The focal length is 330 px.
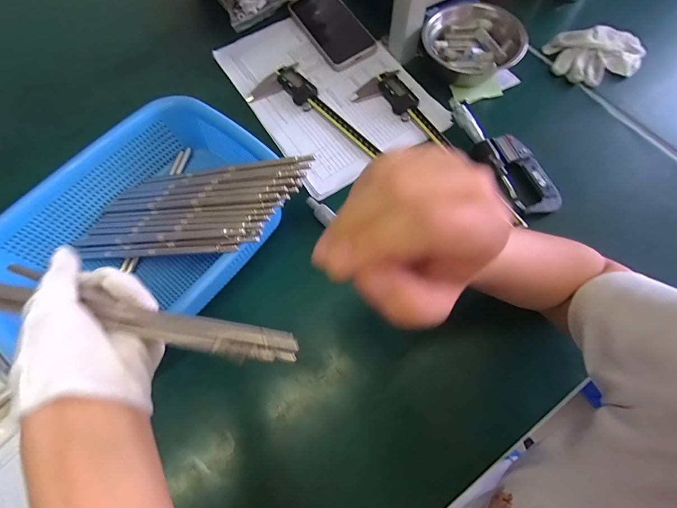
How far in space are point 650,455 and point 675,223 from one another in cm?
39.9

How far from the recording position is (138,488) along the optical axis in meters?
0.177

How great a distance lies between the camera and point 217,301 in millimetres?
378

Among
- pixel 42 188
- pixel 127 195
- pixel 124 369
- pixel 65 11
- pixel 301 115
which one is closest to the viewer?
pixel 124 369

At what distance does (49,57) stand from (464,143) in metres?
0.696

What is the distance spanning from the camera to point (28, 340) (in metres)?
0.184

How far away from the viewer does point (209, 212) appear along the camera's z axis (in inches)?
13.21

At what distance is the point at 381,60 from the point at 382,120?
10.2 cm

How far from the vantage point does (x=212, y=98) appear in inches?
26.88

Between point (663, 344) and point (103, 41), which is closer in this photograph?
point (663, 344)

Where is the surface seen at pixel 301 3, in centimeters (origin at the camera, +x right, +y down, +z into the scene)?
(-5.9, -40.2, 53.2)

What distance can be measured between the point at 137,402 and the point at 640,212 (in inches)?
24.12

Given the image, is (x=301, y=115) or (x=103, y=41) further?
(x=103, y=41)

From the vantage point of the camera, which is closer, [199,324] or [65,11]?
[199,324]

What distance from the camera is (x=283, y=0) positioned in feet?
1.666

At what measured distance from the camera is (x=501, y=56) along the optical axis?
0.424 m

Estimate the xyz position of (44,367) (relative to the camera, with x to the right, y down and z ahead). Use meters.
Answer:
(-0.155, 0.060, 0.176)

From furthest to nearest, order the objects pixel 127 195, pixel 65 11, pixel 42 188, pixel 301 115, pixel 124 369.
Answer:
1. pixel 65 11
2. pixel 301 115
3. pixel 127 195
4. pixel 42 188
5. pixel 124 369

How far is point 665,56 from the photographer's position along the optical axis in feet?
1.574

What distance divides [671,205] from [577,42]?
9.81 inches

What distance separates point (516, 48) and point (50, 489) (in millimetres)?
590

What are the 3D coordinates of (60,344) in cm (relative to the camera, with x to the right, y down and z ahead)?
(-15.7, 5.1, 18.7)

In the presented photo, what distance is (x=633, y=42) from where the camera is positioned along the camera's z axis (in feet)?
1.484
